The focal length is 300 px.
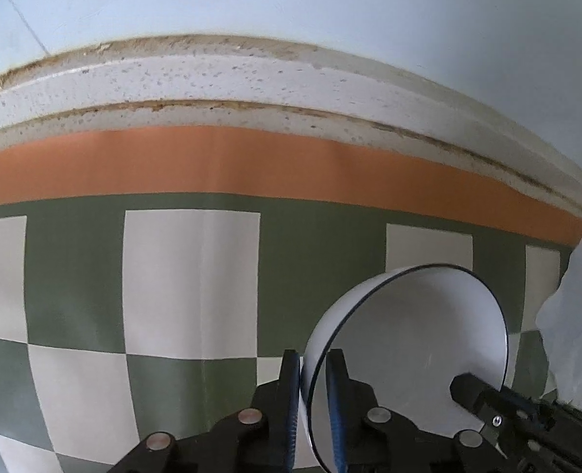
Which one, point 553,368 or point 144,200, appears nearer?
point 144,200

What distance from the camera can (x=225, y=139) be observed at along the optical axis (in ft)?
0.484

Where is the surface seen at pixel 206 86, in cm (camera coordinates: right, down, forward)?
(-4.6, -8.2, 14.2)

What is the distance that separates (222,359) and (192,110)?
0.131 m

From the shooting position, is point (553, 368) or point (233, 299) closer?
point (233, 299)

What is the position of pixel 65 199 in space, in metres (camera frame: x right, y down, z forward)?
(-0.121, -0.025, 0.127)

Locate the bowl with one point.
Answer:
(415, 353)

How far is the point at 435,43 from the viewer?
11.4 centimetres

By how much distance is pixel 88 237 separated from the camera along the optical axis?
12.8 centimetres

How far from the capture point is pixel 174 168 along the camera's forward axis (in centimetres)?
14.1

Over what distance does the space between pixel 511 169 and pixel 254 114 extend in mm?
206

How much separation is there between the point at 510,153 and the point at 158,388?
285 mm

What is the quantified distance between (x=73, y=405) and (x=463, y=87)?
0.959 feet

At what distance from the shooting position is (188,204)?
0.463 feet

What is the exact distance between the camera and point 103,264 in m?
0.129

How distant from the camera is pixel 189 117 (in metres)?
0.144

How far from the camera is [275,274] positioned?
14.7 centimetres

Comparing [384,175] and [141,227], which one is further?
[384,175]
